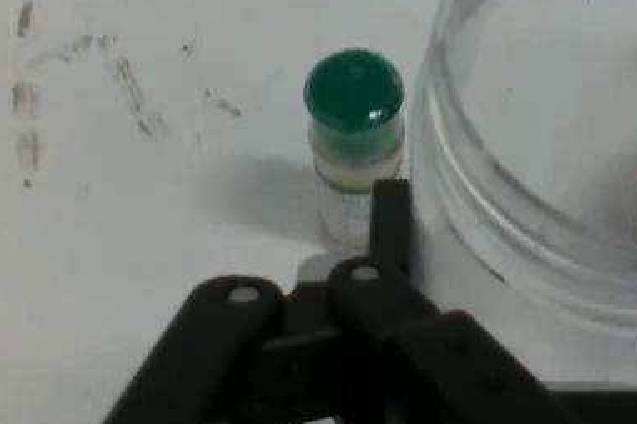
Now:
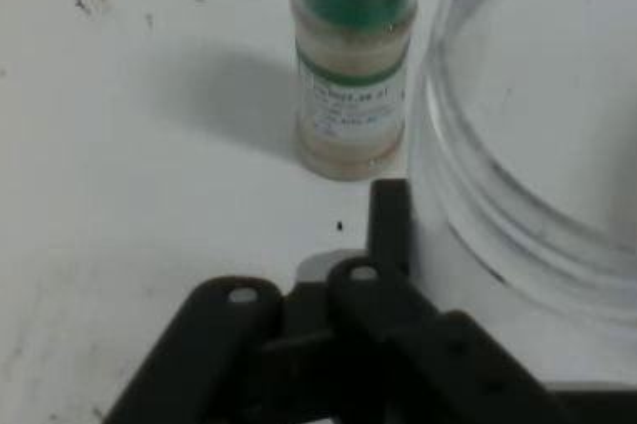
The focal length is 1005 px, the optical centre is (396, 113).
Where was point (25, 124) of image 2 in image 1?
[108, 231]
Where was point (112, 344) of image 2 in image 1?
hidden
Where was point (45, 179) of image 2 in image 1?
[128, 275]
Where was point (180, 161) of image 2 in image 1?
[231, 253]
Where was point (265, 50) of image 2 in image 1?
[290, 155]
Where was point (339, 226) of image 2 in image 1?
hidden
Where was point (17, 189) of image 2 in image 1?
[107, 285]
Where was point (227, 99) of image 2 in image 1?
[264, 199]
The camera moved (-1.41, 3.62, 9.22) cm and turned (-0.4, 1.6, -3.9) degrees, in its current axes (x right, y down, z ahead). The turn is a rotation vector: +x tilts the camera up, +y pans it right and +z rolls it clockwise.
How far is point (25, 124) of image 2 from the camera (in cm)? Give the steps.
In image 1: (108, 231)
Lens distortion: small
Without the rotation = (108, 231) rotated by (0.4, -1.6, 3.9) degrees = (70, 204)
Parallax in y = 204 − 124 = 80 px
Pixels from centre = 204 − 113 = 91 px
Depth = (focal length × move down − pixels from centre × move ahead) ÷ parallax = (1005 × 3.62 − 91 × 9.22) ÷ 80 = (3638.1 − 839.02) ÷ 80 = 2799.08 ÷ 80 = 35.0 cm
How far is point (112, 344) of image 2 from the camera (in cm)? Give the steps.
In image 1: hidden, so can't triangulate
Depth by eye ≈ 30.9 cm
